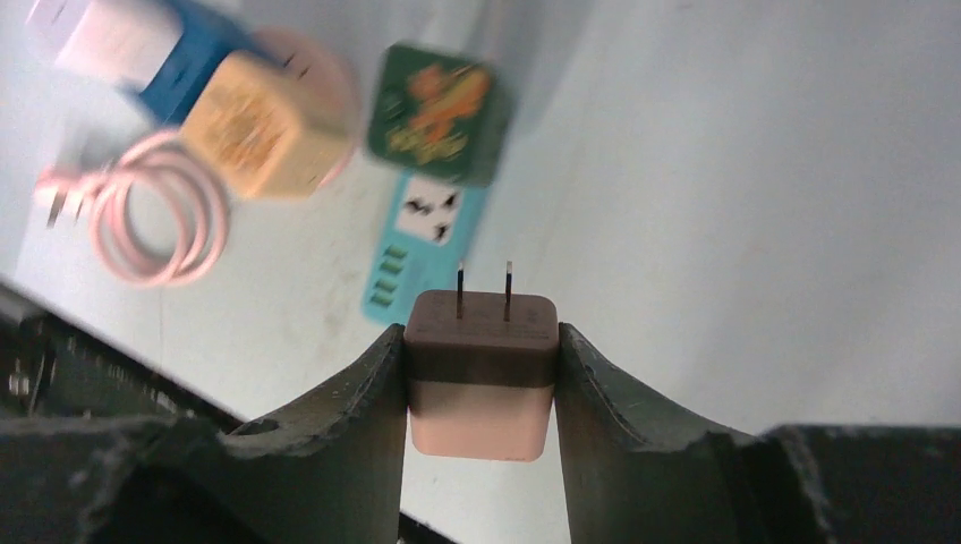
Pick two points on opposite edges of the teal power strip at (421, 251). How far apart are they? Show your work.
Actual size: about 4.9 cm
Edges: (381, 239), (457, 263)
Size in the image = sqrt((457 - 381)^2 + (263 - 239)^2) = 80 px
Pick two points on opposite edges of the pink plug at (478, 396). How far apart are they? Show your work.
Actual size: about 4.8 cm
Edges: (475, 458), (484, 293)
Size in the image = sqrt((484 - 475)^2 + (458 - 293)^2) = 165 px
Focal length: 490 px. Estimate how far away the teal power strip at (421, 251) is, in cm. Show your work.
Distance from the camera = focal length * actual size / size in the image = 490 * 4.9 / 80 = 30.0 cm
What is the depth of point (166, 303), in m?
0.377
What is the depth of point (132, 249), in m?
0.373
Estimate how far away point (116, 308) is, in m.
0.388
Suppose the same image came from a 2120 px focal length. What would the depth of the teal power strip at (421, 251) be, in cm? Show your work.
Distance from the camera = focal length * actual size / size in the image = 2120 * 4.9 / 80 = 129.8 cm
